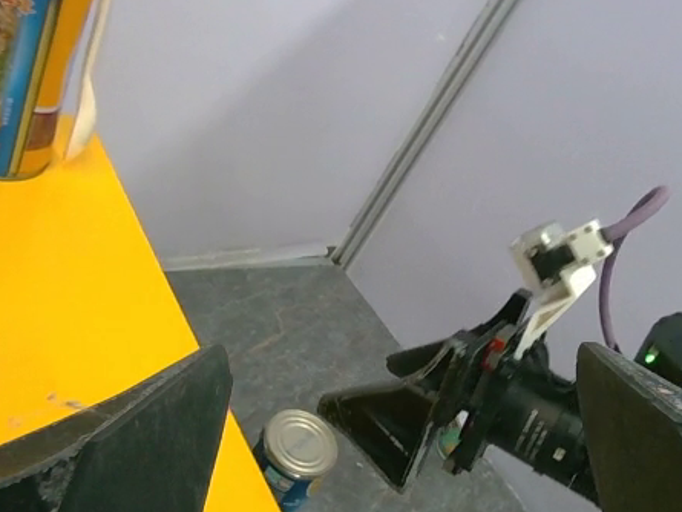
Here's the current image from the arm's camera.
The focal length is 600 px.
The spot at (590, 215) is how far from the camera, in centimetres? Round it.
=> approximately 83 centimetres
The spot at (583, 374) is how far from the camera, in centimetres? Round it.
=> approximately 13 centimetres
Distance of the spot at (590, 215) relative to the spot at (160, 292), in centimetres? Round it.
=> approximately 67 centimetres
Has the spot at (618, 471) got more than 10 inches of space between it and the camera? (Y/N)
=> N
